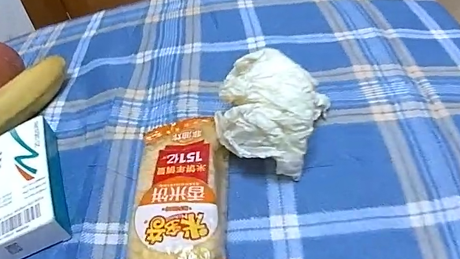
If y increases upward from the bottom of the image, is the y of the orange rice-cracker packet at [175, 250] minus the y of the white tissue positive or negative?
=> negative
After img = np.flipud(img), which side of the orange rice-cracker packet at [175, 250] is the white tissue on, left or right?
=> right
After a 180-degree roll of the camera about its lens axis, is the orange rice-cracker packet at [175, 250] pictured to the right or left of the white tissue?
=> right
